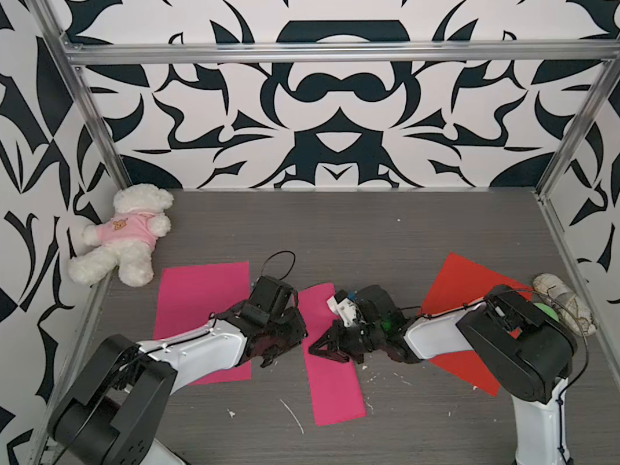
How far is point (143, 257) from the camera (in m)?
0.990
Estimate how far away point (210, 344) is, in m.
0.582
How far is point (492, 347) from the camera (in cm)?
53.7
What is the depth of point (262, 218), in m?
1.258
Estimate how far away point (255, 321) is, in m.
0.720
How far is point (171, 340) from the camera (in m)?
0.546
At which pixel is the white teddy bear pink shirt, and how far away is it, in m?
(126, 243), 1.015 m
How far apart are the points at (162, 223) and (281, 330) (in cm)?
42.8
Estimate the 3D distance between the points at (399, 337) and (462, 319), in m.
0.184
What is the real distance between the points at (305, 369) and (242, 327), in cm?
28.4
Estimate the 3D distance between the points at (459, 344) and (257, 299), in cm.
32.5
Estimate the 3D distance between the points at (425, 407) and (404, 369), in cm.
8.5
